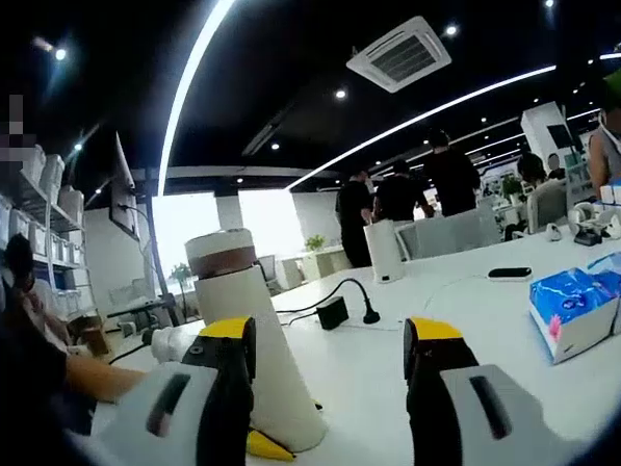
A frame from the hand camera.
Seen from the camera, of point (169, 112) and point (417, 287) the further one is point (169, 112).
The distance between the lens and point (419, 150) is 4.87m.
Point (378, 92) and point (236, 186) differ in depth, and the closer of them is point (378, 92).
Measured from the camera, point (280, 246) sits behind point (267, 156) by 1.09m.
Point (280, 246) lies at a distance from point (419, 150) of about 4.33m.
